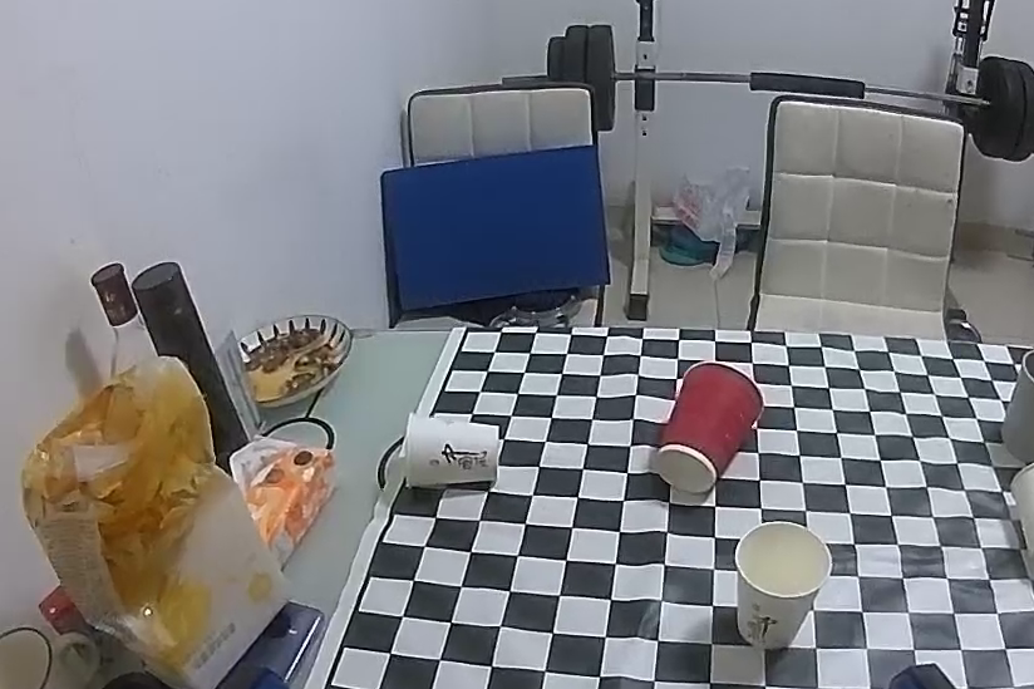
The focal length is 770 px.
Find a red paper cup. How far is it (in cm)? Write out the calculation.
Location: (709, 416)
Endpoints: (675, 501), (732, 367)
Size in pixels = √((732 - 675)² + (501 - 367)²) = 146 px
Real size ≈ 14.2 cm
Distance from the camera = focal length × real size / size in pixels = 770 × 14.2 / 146 = 74.9 cm
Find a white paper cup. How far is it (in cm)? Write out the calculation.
Location: (449, 453)
Endpoints: (403, 452), (498, 452)
Size in pixels = 498 - 403 = 95 px
Real size ≈ 9.1 cm
Distance from the camera = focal length × real size / size in pixels = 770 × 9.1 / 95 = 73.8 cm
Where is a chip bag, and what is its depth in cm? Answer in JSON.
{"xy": [142, 528], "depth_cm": 48.7}
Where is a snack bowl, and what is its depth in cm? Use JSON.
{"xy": [295, 359], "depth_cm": 91.7}
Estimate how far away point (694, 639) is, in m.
0.617
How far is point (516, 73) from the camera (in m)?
2.288
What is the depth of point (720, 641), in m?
0.614
